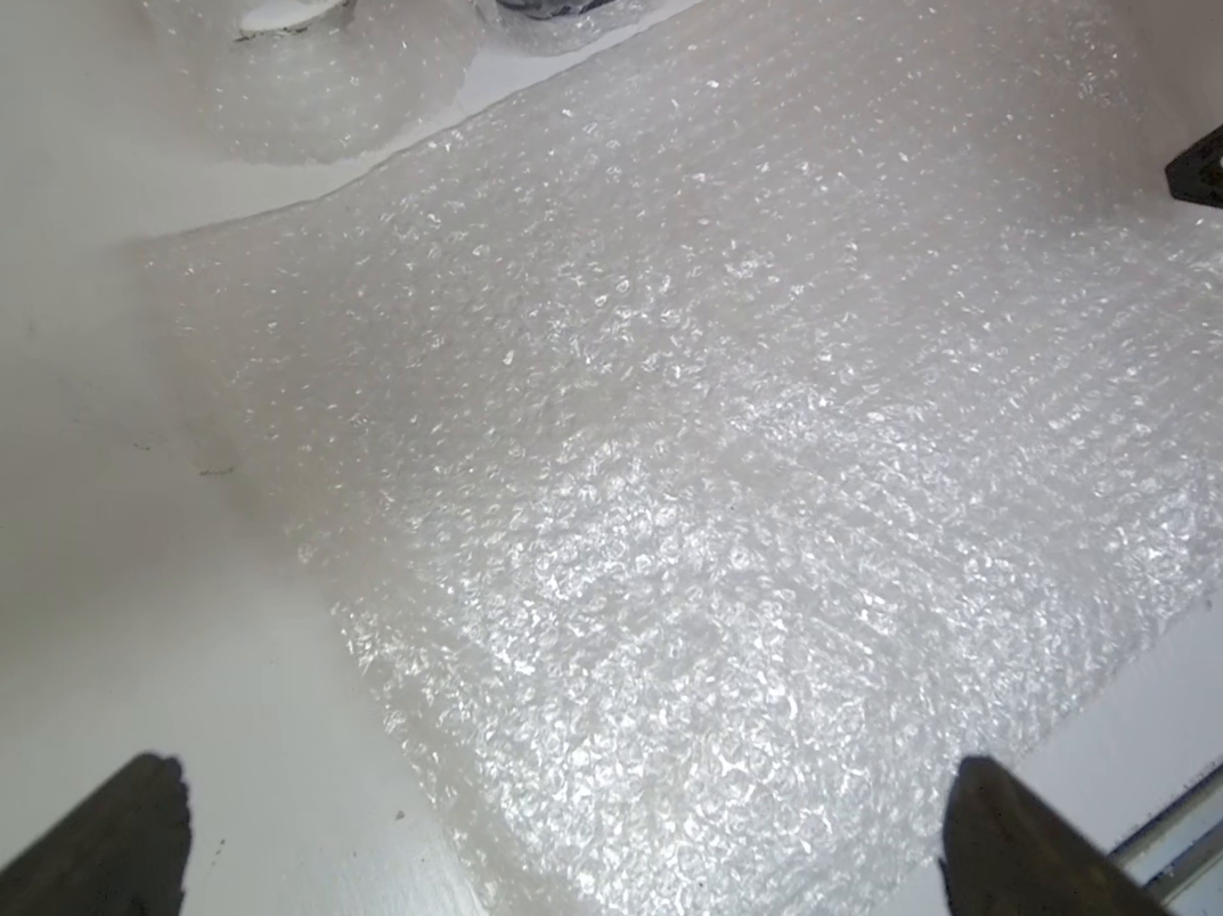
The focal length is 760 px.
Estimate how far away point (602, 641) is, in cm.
26.5
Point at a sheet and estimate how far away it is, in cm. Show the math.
Pixel: (719, 416)
Opposite edges: (577, 68), (998, 751)
Apparent size = sqrt((998 - 577)^2 + (751 - 68)^2) = 802 px
True size ≈ 29.1 cm
Distance from the camera = focal length * true size / apparent size = 760 * 29.1 / 802 = 27.6 cm
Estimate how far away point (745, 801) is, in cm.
26.3
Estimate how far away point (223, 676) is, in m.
0.243
